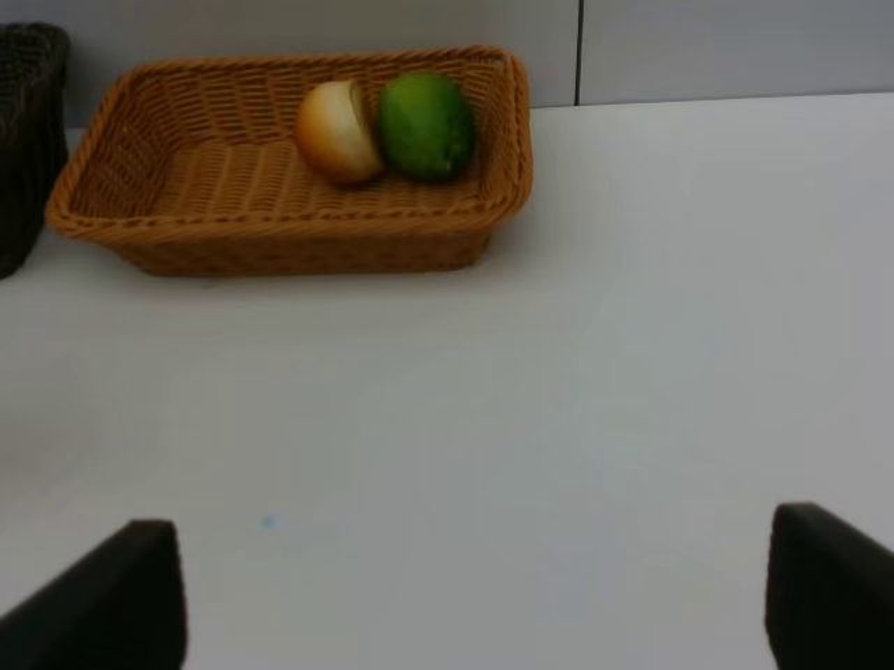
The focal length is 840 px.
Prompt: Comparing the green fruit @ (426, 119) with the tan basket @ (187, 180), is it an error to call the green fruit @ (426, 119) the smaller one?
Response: no

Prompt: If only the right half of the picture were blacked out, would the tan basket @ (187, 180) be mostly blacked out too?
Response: no

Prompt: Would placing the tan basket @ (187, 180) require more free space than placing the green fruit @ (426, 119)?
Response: yes

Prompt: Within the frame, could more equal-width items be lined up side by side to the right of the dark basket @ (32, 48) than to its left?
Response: yes

